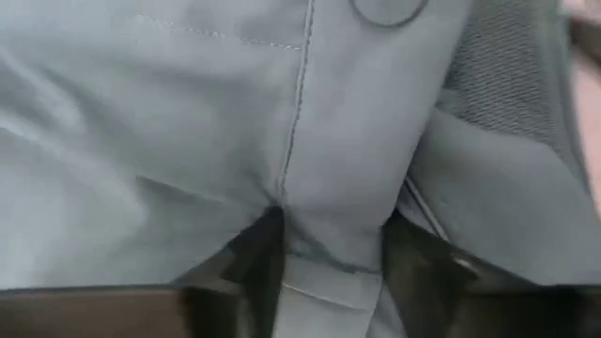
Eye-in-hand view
Q: Tell me how far into the scene the spot at column 261, row 71 sits, measured from the camera. Answer in cm.
A: 10.2 cm
Q: What's the camera depth reading for the spot at column 71, row 127, in cm?
A: 11.8 cm
Q: Guess how far the spot at column 30, row 187 is from the lens. Answer in cm.
A: 12.5 cm
Q: How far is the spot at column 71, row 127 from the spot at column 261, row 71, in cm?
A: 8.0 cm
Q: What's the range from the camera to the spot at column 442, row 52, in cm?
A: 9.0 cm
Q: For this image, determine the depth of the spot at column 488, row 265. Answer in cm.
A: 6.6 cm
